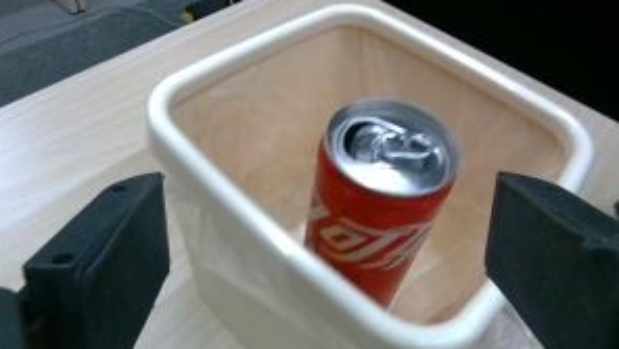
Is the point at (471,126) nearer the camera than the point at (268,7) is? True or false?
true
What is the distance between the camera and the point at (404,228)? (Unit: cm)
The range from the camera to the point at (404,228) is 18.1 cm.
Who is nearer to the camera, the point at (97,274) or the point at (459,74)?
Between the point at (97,274) and the point at (459,74), the one more in the foreground is the point at (97,274).
Tell me which of the point at (427,57) and the point at (571,341) sits nearer to the lens.
Of the point at (571,341) and the point at (427,57), the one nearer the lens is the point at (571,341).
